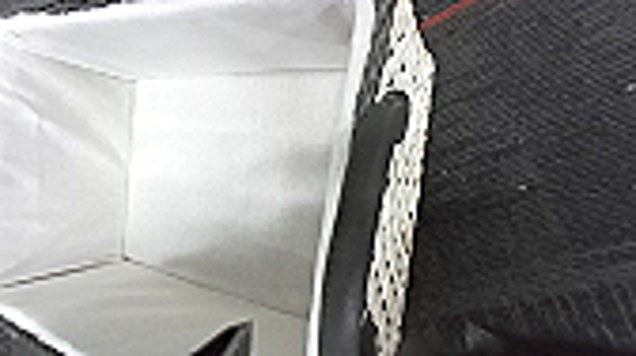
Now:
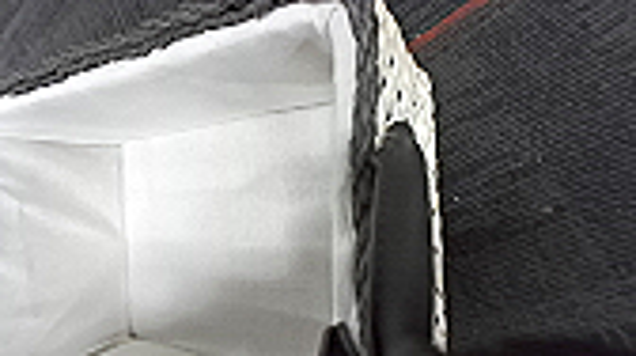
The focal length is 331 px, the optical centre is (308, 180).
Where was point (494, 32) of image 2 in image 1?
[497, 21]
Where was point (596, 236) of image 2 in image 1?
[561, 214]
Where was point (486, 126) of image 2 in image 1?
[478, 108]
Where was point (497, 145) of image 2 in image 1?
[486, 126]
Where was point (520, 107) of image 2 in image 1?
[511, 94]
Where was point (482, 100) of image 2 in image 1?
[478, 84]
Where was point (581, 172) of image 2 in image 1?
[555, 156]
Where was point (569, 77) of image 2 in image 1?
[557, 70]
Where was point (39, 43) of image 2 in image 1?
out of view
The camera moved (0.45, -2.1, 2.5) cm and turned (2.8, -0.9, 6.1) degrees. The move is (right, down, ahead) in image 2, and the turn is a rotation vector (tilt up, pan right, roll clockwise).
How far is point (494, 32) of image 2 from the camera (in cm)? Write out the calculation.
Same point in image 1: (497, 21)
Lens distortion: small
Without the rotation = (497, 21) rotated by (-2.8, 0.9, -6.1) degrees = (483, 20)
Disparity in y = 20 - 32 = -12 px
Pixels from centre = 20 - 180 = -160 px
Depth = (focal length * move down - pixels from centre * move ahead) / disparity = (331 * (-2.1) - (-160) * 2.5) / (-12) = (-695.1 - (-400)) / (-12) = -295.1 / (-12) = 24.6 cm
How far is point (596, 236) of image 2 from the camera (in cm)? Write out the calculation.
Same point in image 1: (561, 214)
Lens distortion: small
Without the rotation = (561, 214) rotated by (-2.8, 0.9, -6.1) degrees = (574, 203)
Disparity in y = 203 - 236 = -33 px
Pixels from centre = 203 - 180 = 23 px
Depth = (focal length * move down - pixels from centre * move ahead) / disparity = (331 * (-2.1) - 23 * 2.5) / (-33) = (-695.1 - 57.5) / (-33) = -752.6 / (-33) = 22.8 cm
